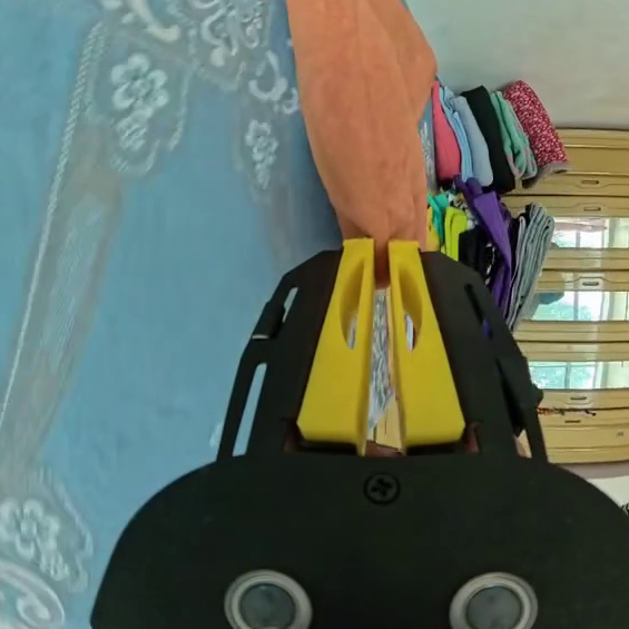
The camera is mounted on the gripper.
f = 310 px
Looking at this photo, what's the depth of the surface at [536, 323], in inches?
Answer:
60.3 inches.
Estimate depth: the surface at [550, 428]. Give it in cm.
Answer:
164.1 centimeters.
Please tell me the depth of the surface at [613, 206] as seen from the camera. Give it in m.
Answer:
1.103 meters.
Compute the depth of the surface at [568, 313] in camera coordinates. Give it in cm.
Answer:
142.5 centimeters.
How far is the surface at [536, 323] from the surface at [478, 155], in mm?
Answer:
1146 millimeters.
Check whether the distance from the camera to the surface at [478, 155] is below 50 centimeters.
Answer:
Nope.
